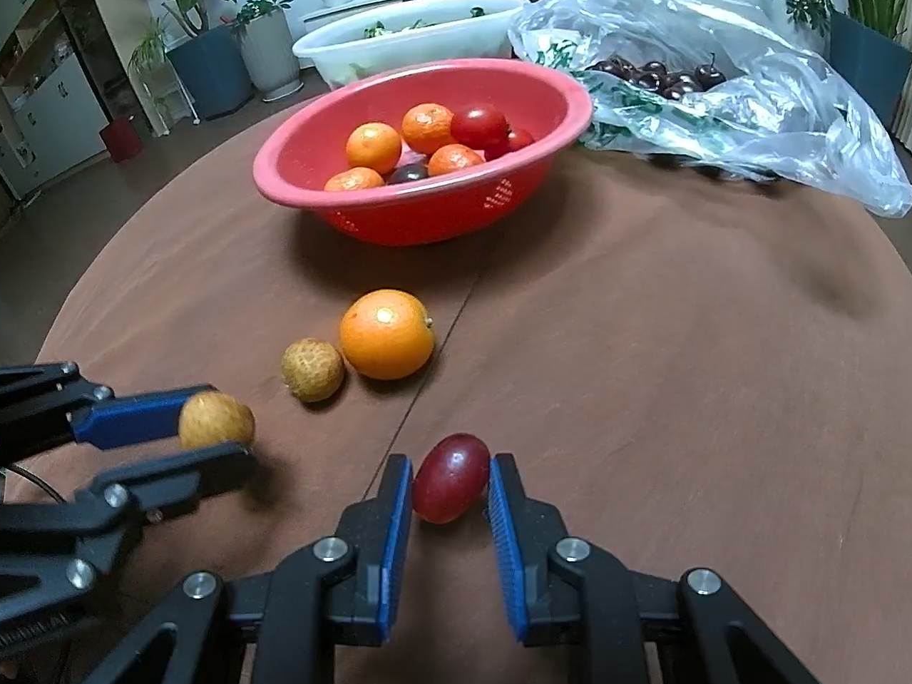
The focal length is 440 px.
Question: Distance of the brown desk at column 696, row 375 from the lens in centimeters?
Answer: Estimated at 16cm.

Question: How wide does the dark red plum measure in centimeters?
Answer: I'd estimate 2cm.

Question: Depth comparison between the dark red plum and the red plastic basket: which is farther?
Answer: The red plastic basket is more distant.

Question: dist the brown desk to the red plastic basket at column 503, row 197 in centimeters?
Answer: ~12cm

